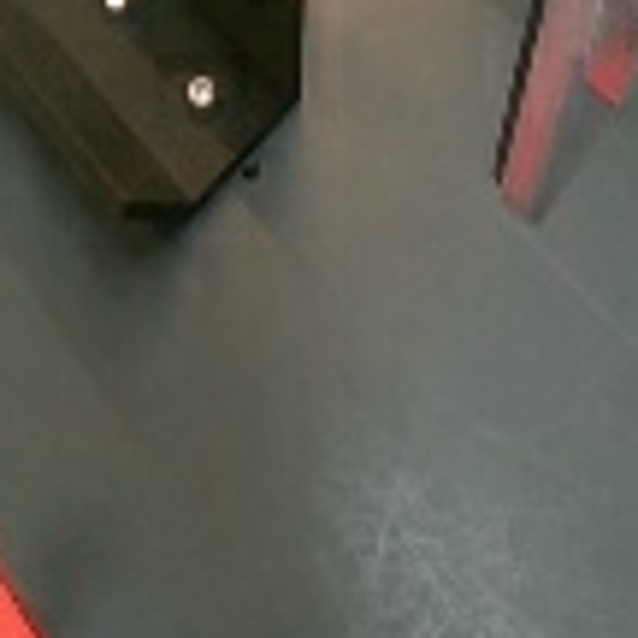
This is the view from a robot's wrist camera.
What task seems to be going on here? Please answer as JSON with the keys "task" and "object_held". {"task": "unclear", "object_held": null}
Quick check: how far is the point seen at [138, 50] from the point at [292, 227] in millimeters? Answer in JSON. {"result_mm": 82}
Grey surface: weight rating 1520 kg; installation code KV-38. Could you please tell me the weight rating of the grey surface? 1520 kg
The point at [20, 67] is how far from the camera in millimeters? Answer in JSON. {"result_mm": 313}
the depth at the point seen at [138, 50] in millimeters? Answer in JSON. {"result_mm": 351}
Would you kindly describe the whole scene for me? The blurry photo shows a mostly empty, dull grey surface with faint seams and some pale scuff marks towards the bottom. A dark angular object reaches in from the upper left, a reddish bar-like piece is at the upper right, and a bit of bright red shows in the lower left corner.
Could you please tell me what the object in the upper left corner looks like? A dark, angular piece with shiny round spots
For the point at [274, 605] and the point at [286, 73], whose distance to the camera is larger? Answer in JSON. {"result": "point at [286, 73]"}
